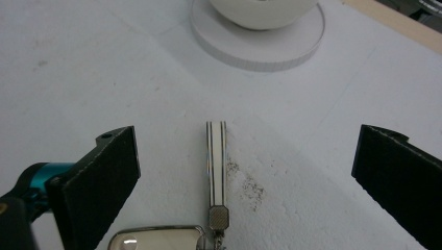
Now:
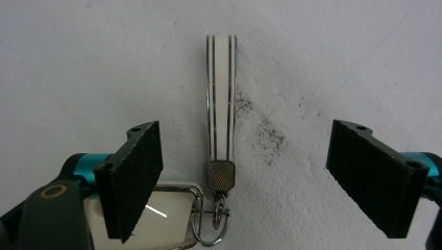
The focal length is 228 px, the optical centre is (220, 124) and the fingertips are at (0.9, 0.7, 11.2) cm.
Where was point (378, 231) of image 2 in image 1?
out of view
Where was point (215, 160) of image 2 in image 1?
[213, 206]
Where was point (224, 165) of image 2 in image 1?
[220, 209]
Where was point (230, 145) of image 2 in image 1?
[225, 194]
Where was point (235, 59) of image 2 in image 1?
[225, 136]
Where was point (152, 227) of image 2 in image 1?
out of view
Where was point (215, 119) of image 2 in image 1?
[213, 174]
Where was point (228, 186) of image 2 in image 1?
[224, 226]
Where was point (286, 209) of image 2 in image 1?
[271, 247]
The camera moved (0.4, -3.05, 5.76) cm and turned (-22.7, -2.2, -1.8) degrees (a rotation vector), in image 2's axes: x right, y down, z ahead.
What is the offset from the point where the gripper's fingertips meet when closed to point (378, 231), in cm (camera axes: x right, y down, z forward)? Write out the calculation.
Match in image 1: out of view, so can't triangulate
Estimated depth: about 13.9 cm
Right of the camera: about 9.8 cm
Down from the camera: about 6.6 cm
From the fingertips = (right, down, depth) - fingertips = (9.8, 6.6, 13.9) - (0.9, 0.7, 11.2) = (8.9, 5.9, 2.7) cm
Between the fingers? no
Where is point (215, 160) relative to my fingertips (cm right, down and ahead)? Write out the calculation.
Match in image 1: (213, 206)
Lens distortion: small
With the camera's turn undone = (213, 206) rotated by (22.7, 2.2, 1.8) degrees = (221, 112)
Parallax in y = 112 - 160 = -48 px
Pixels from centre = 112 - 124 = -12 px
Depth = (focal length * move down - pixels from centre * move ahead) / parallax = (228 * (-3.05) - (-12) * 5.76) / (-48) = (-695.4 - (-69.12)) / (-48) = -626.28 / (-48) = 13.0 cm
Right of the camera = (x - centre x) * depth / focal length = (215 - 220) * 13.0 / 228 = -0.3 cm
Down from the camera = (y - centre y) * depth / focal length = (160 - 124) * 13.0 / 228 = 2.1 cm
From the fingertips = (right, down, depth) - fingertips = (-0.3, 2.1, 13.0) - (0.9, 0.7, 11.2) = (-1.2, 1.4, 1.8) cm
Between the fingers? no
